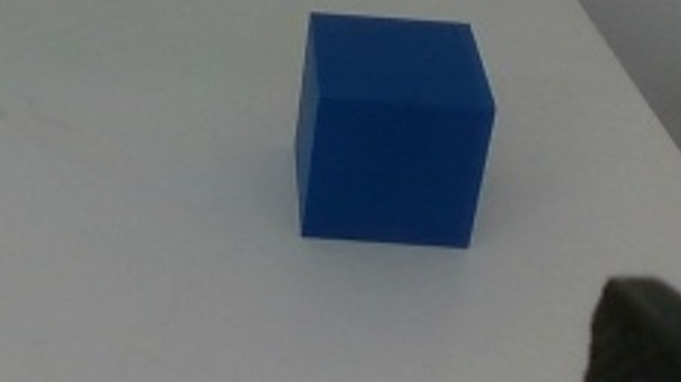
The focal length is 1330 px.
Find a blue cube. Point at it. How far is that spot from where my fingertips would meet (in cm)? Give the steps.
Where the fingertips would meet: pixel (252, 373), depth ≈ 11.9 cm
Blue cube: pixel (386, 125), depth ≈ 37.0 cm
Forward = object depth − fingertip depth = 37.0 − 11.9 = 25.1 cm
Right of the fingertips ≈ 5.3 cm
Down from the fingertips ≈ -0.1 cm
Distance = √(forward² + right² + down²) = √(25.1² + 5.3² + (-0.1)²) = 25.7 cm
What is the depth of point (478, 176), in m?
0.378
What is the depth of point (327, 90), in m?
0.371
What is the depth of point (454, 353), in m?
0.354
